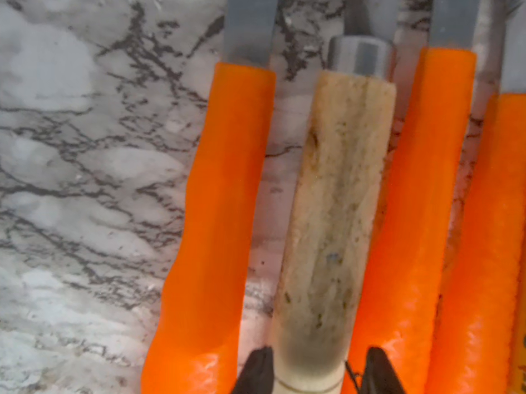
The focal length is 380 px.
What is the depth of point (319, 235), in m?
0.092
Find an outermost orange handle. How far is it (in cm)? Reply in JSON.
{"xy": [190, 363], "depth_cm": 10.2}
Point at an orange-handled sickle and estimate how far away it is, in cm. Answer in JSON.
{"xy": [476, 321], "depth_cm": 11.3}
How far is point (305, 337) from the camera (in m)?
0.096
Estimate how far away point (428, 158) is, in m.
0.101
